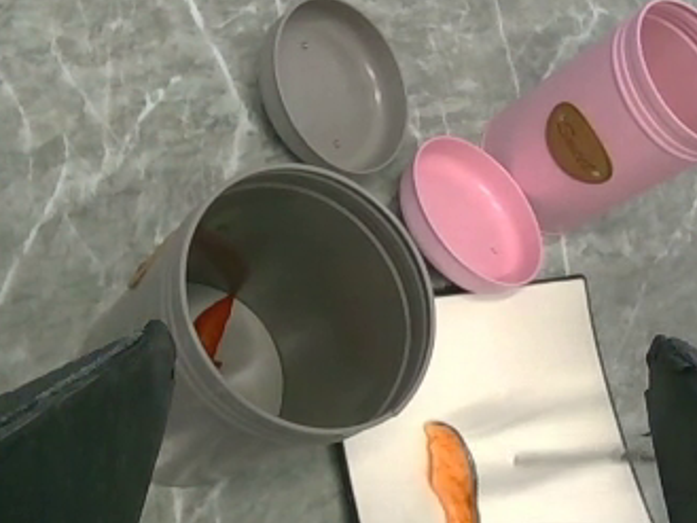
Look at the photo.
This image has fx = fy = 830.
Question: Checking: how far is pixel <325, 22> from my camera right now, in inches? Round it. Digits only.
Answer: 21

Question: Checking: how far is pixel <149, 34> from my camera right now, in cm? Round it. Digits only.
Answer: 50

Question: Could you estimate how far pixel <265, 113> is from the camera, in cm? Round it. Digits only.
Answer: 52

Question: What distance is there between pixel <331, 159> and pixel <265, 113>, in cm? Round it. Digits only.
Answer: 6

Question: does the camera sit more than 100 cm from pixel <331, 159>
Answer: no

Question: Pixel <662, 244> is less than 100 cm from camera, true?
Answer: yes

